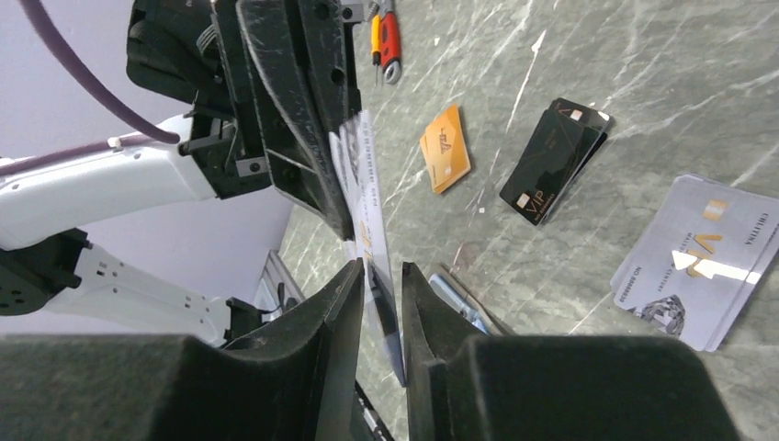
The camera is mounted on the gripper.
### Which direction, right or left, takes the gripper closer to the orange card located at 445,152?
right

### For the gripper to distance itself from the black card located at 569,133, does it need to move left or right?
left

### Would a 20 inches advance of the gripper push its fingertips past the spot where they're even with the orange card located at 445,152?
yes

